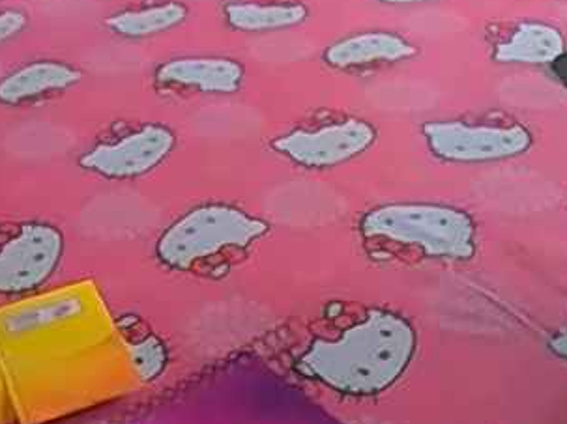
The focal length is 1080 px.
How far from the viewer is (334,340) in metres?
0.707

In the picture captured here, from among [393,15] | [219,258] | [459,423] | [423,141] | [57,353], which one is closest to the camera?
[459,423]

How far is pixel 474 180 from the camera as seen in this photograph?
851 mm

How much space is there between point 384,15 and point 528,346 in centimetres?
50.2

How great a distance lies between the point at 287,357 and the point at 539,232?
1.228 ft

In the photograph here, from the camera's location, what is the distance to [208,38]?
1.077 meters

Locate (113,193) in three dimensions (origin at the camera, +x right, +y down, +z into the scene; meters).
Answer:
(-0.136, -0.015, 0.867)

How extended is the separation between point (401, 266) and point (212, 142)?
23.7 centimetres

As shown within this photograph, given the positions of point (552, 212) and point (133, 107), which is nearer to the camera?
point (552, 212)

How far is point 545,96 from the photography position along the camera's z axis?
3.062 feet

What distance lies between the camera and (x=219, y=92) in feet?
3.259

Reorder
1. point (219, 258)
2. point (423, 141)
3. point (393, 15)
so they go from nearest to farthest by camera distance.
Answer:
point (219, 258) → point (423, 141) → point (393, 15)

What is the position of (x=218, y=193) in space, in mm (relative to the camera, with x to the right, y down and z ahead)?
(-51, -14, 845)

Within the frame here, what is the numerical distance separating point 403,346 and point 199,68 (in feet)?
1.388

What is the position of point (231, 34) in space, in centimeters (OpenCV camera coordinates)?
(-5.2, -17.6, 108.6)

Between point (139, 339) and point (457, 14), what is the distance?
533 mm

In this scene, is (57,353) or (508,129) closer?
(57,353)

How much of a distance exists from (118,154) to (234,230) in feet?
0.505

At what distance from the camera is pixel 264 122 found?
93.3cm

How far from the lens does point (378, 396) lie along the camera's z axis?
659 mm

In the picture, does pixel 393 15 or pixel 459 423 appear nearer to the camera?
pixel 459 423

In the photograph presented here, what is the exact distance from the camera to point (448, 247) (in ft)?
2.543

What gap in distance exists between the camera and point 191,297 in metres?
0.751
